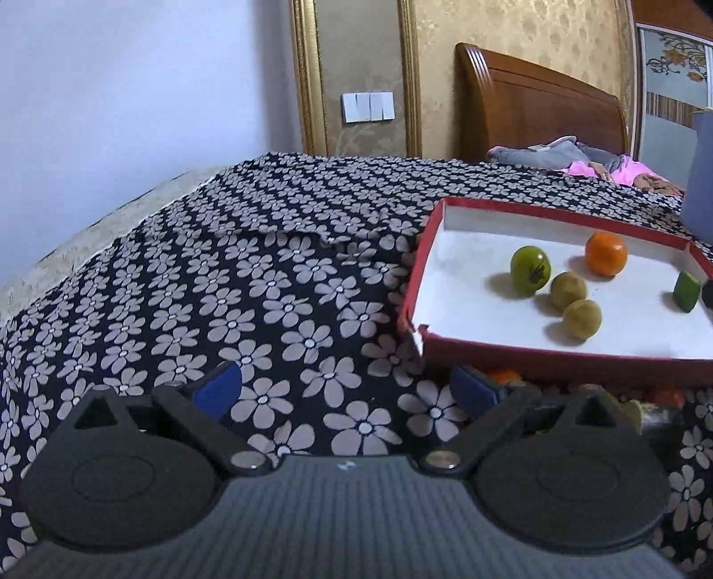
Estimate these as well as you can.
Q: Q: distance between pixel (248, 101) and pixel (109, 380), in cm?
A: around 87.7 cm
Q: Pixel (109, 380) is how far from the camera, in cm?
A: around 17.0 cm
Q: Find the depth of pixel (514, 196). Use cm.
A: around 40.9 cm
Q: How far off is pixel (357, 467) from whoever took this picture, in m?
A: around 0.060 m
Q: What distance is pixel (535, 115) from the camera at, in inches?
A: around 44.5 in
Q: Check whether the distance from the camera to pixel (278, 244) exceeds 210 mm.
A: yes
